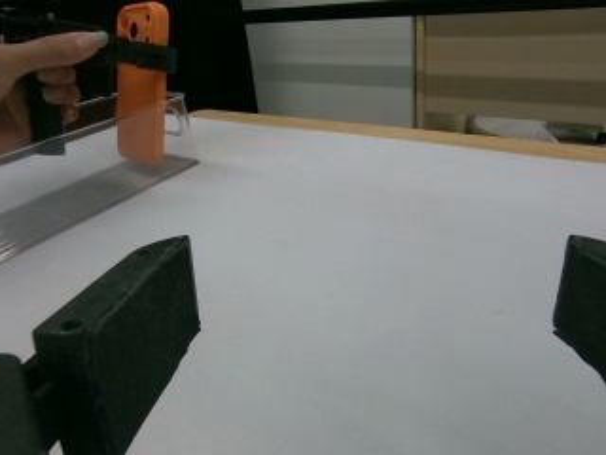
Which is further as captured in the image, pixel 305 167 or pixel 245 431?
pixel 305 167

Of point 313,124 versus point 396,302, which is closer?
point 396,302

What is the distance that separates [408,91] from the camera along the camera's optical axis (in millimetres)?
1472

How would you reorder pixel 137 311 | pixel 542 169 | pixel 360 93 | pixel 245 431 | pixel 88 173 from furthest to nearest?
pixel 360 93
pixel 88 173
pixel 542 169
pixel 245 431
pixel 137 311

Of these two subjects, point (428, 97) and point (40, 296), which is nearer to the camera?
point (40, 296)

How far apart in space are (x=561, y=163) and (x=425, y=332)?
24.1 centimetres

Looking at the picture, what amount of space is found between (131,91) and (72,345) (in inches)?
16.39

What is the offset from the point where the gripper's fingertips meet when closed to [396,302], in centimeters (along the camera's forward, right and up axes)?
(12.1, 3.5, -3.6)

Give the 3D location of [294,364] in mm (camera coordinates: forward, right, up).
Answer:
(206, -4, -68)

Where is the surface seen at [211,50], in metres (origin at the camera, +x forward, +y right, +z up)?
(1.539, -0.332, 0.649)

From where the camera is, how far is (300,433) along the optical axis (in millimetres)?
175

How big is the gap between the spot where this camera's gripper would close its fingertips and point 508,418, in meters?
0.112

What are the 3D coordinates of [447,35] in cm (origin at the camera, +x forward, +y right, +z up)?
(131.5, 47.9, 63.5)

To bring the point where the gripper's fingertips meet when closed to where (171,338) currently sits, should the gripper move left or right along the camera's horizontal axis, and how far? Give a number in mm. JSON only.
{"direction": "left", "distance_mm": 46}

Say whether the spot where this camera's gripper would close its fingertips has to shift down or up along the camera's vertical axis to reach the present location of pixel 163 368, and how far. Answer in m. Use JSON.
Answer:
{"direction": "down", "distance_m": 0.022}

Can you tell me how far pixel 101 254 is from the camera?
12.66 inches

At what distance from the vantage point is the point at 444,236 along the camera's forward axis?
28.0cm

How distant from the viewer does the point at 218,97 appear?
162.7cm

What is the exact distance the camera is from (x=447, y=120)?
163.4 cm

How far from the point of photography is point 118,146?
391 mm

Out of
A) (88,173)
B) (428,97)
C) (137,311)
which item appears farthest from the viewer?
(428,97)

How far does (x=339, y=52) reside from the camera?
1554mm

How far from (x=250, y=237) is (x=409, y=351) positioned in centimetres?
15.5

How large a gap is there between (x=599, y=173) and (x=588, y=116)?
1.134 m

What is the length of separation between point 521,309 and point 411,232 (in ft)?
0.318

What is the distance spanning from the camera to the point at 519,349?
0.191m

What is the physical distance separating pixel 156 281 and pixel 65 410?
25 mm
